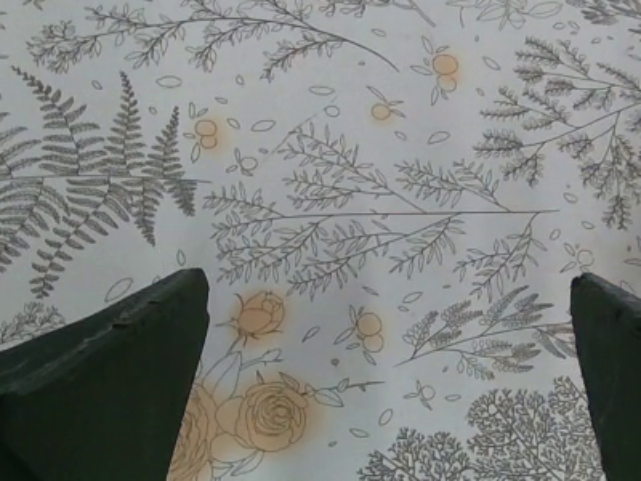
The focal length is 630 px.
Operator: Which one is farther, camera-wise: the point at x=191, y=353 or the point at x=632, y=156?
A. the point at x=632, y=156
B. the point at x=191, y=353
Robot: A.
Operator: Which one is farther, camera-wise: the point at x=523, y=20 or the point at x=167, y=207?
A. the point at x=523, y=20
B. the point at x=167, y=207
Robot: A.
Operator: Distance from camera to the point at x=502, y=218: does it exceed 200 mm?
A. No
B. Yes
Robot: B.
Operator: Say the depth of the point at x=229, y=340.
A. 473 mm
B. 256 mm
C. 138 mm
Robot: B.
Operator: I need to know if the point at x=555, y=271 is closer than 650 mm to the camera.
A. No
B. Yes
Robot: B.
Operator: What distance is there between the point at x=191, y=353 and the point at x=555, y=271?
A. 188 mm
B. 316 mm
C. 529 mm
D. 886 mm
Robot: A.
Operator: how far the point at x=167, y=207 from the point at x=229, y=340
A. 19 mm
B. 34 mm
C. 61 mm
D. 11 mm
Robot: C.
